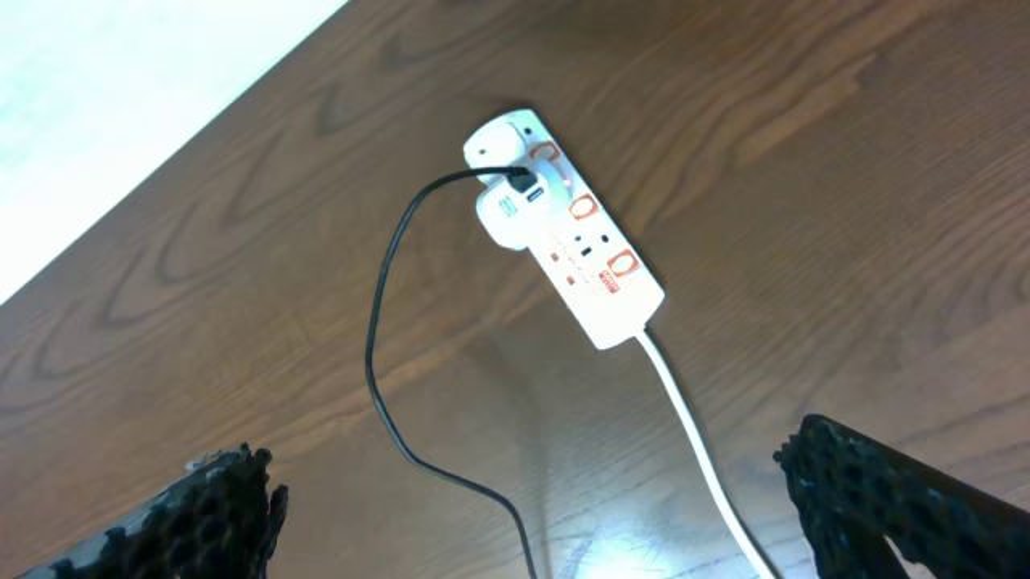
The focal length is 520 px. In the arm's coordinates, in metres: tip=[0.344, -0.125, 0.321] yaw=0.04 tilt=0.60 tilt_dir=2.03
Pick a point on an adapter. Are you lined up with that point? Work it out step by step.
Adapter: at (502, 217)
Going straight down, the gripper lands at: (625, 379)
Error right in the image ≈ -0.084 m
Error up in the image ≈ 0.119 m
Image right, in the arm's axes = (cos(yaw), sin(yaw)) = (cos(0.04), sin(0.04)) = (0.999, 0.040)
Image up, in the arm's axes = (-sin(yaw), cos(yaw)) = (-0.040, 0.999)
Move = error right * image right + error up * image up = -0.084 * (0.999, 0.040) + 0.119 * (-0.040, 0.999) = (-0.089, 0.116) m
New position = tip + move = (0.344, -0.125) + (-0.089, 0.116) = (0.255, -0.009) m
Length of the move = sqrt((-0.089)^2 + 0.116^2) = 0.146 m
Lined up (within 0.02 m)? 0.146 >= 0.02, so no
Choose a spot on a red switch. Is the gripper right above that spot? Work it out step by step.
Red switch: at (583, 205)
Going straight down, the gripper lands at: (625, 379)
Error right in the image ≈ -0.029 m
Error up in the image ≈ 0.135 m
Image right, in the arm's axes = (cos(yaw), sin(yaw)) = (cos(0.04), sin(0.04)) = (0.999, 0.040)
Image up, in the arm's axes = (-sin(yaw), cos(yaw)) = (-0.040, 0.999)
Move = error right * image right + error up * image up = -0.029 * (0.999, 0.040) + 0.135 * (-0.040, 0.999) = (-0.034, 0.134) m
New position = tip + move = (0.344, -0.125) + (-0.034, 0.134) = (0.310, 0.009) m
Length of the move = sqrt((-0.034)^2 + 0.134^2) = 0.138 m
Lined up (within 0.02 m)? 0.138 >= 0.02, so no
